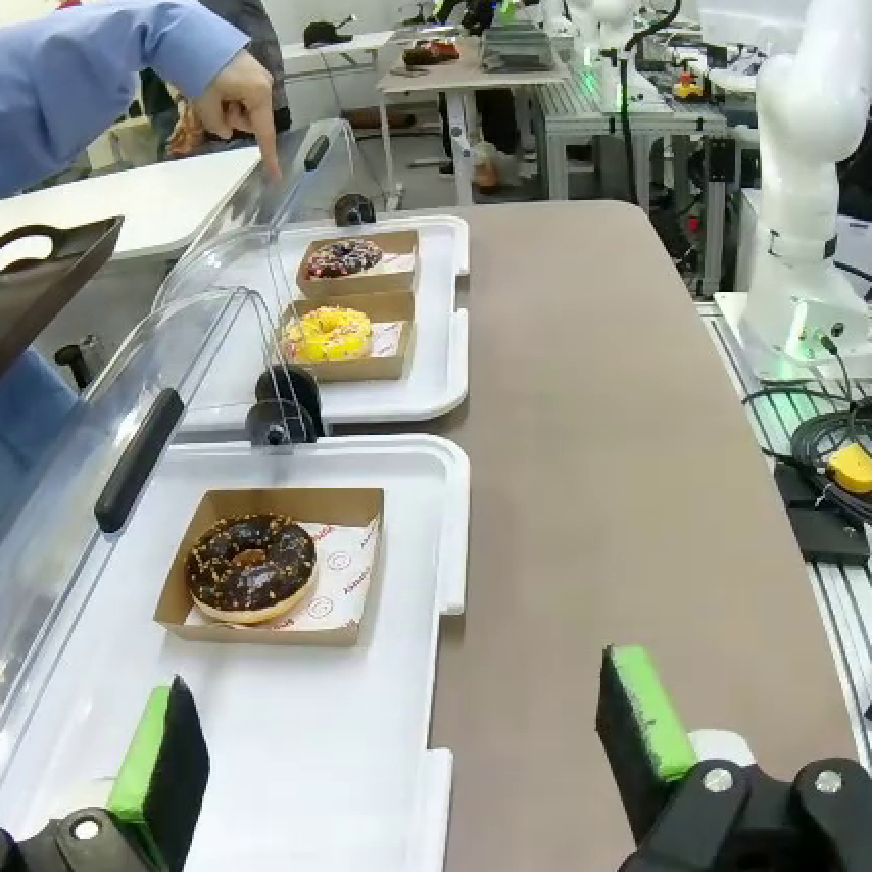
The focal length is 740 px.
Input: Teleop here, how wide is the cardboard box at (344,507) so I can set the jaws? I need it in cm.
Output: 14.3 centimeters
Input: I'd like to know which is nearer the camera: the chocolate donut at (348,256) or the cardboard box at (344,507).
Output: the cardboard box
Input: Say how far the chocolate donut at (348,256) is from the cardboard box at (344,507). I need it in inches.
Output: 16.6 inches
